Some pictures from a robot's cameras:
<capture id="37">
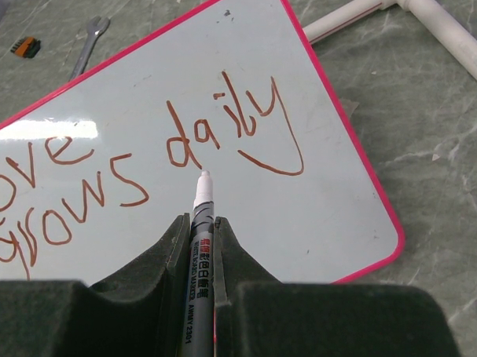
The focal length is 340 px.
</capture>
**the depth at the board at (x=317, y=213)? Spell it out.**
Thirty-three centimetres

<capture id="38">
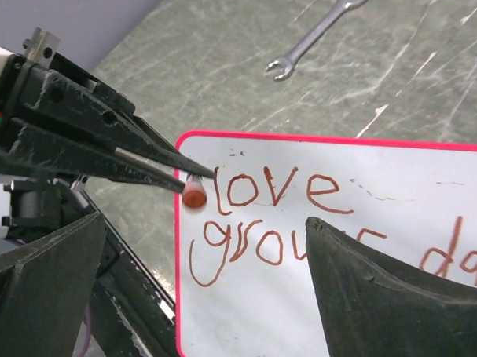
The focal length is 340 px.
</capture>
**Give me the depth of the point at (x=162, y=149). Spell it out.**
Twenty-one centimetres

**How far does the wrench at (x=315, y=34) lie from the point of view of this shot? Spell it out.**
Fifty-nine centimetres

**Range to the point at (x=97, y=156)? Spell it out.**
Nineteen centimetres

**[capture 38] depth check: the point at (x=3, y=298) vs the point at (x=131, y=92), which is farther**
The point at (x=131, y=92)

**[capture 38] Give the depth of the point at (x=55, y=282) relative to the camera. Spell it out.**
Ten centimetres

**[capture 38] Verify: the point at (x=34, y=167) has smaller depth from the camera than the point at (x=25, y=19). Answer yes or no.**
Yes

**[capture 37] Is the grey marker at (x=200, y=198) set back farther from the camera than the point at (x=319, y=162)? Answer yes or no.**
No

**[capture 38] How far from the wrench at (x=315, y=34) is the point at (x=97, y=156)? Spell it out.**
Fifty-one centimetres

